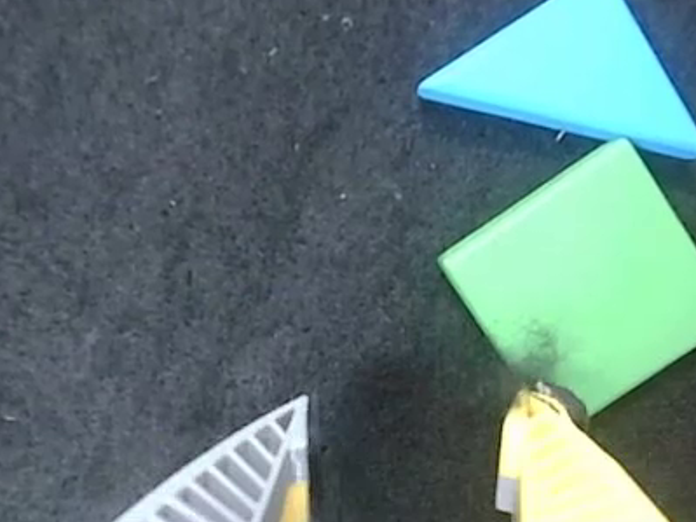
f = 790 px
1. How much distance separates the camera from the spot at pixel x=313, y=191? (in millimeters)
133 mm
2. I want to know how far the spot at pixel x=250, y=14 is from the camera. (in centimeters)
13.2 cm
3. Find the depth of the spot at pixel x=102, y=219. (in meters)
0.133 m
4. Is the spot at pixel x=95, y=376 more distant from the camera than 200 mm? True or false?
false
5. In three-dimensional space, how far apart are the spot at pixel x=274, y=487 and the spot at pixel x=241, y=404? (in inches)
1.3 in
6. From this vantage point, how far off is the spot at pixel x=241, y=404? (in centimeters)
13.4 cm
